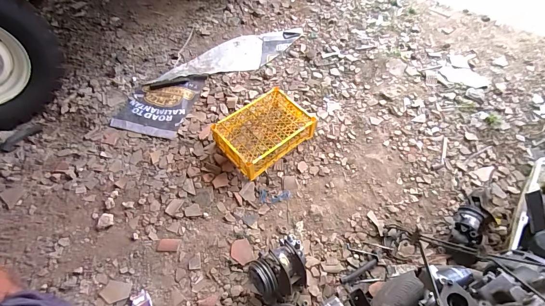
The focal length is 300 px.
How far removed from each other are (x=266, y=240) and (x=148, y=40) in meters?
1.679

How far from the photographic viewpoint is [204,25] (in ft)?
7.191

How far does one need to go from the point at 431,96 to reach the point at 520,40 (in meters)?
0.898

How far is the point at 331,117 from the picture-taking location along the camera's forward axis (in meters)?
1.677

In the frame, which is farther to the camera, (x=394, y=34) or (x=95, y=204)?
(x=394, y=34)

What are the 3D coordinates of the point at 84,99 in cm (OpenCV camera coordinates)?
(-110.9, -31.5, 175.5)

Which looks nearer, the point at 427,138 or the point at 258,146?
the point at 258,146

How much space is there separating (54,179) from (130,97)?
1.966 ft

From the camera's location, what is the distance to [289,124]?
1.483m

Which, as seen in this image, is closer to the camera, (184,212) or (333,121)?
(184,212)

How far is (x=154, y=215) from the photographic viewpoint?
4.451 feet

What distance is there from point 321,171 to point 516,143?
1.044m

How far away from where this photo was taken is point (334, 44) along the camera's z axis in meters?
2.073

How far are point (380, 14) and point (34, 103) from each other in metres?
2.377

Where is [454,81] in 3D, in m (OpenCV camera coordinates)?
(1.123, -0.445, 1.834)

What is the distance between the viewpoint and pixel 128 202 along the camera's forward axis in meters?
1.397

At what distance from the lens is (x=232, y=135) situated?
1458mm

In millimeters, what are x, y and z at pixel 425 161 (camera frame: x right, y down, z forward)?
(781, 45, 1511)

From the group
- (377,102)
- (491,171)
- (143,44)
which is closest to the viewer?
(491,171)

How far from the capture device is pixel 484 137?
1.590 metres

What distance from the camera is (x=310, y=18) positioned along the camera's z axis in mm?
2247

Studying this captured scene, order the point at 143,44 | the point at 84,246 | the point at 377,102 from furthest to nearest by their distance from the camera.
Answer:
the point at 143,44 → the point at 377,102 → the point at 84,246

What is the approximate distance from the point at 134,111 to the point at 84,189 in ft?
1.668
